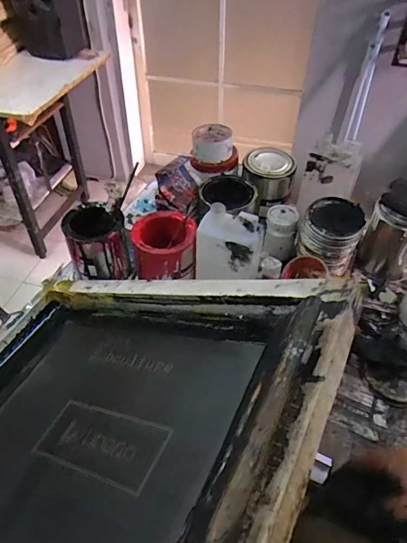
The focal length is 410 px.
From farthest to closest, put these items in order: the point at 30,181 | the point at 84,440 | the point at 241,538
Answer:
the point at 30,181, the point at 84,440, the point at 241,538

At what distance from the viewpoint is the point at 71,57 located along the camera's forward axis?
186.8cm

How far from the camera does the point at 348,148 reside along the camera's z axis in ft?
2.496

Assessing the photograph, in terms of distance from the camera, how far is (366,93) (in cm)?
194.9

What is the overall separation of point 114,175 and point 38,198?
0.540m

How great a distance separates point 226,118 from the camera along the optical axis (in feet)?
7.765

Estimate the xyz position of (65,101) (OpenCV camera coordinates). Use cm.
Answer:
(-66.6, -82.1, 198.5)

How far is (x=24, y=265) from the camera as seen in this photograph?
2.005 m

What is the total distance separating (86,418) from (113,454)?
75mm

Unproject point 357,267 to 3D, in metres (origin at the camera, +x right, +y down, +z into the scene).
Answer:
(0.320, -0.009, 0.852)

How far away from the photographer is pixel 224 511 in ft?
0.865

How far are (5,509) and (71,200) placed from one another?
198.0cm

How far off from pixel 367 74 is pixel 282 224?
138.6 cm

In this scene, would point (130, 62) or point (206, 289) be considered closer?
point (206, 289)

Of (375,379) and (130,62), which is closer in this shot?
(375,379)

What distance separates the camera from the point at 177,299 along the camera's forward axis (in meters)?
0.556

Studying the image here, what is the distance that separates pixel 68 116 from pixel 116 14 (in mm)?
533

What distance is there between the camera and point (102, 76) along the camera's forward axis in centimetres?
204.6

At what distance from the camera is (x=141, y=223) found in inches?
27.83

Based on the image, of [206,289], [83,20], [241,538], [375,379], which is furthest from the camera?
[83,20]

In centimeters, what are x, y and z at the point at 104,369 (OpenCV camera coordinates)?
(-13.3, 13.2, 55.6)

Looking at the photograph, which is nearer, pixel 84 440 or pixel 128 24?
pixel 84 440

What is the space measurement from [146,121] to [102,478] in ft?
7.632
